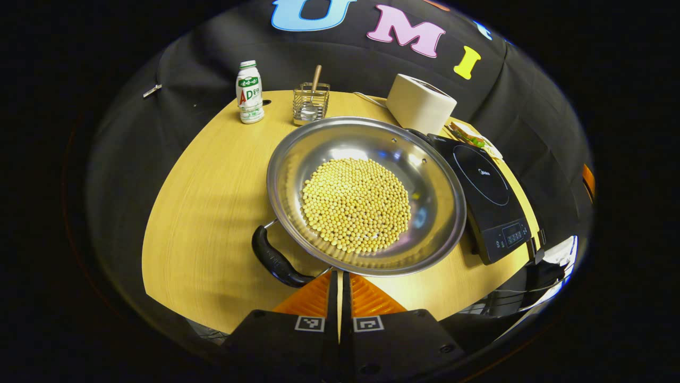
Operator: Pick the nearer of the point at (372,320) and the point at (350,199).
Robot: point at (372,320)
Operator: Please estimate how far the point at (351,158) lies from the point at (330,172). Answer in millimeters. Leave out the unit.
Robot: 48
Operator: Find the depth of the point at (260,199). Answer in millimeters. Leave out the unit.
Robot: 236
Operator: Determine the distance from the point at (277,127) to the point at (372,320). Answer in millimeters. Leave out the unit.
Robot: 425
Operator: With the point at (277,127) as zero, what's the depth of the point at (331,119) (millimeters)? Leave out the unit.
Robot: -122
